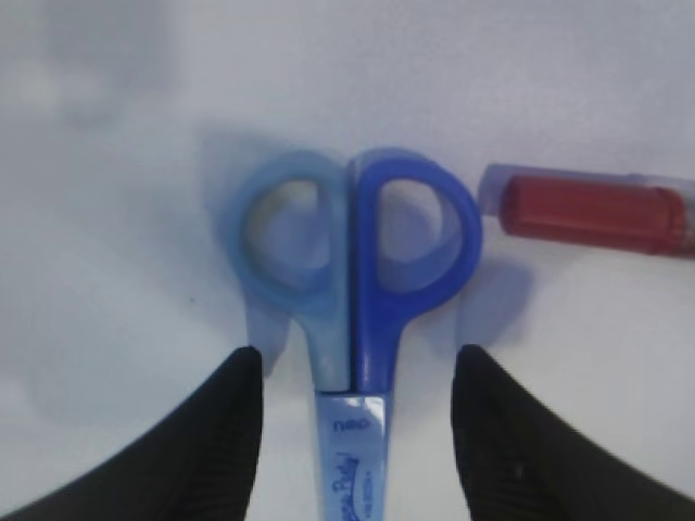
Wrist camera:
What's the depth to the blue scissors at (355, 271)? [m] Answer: Depth: 0.114 m.
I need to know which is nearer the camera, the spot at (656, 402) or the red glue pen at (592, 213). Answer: The red glue pen at (592, 213), I think.
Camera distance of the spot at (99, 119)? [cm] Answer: Approximately 10.5 cm.
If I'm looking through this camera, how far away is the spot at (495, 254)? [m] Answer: Looks like 0.118 m.
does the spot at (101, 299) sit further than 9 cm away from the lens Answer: yes
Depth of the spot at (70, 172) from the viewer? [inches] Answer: It's roughly 4.3 in from the lens.
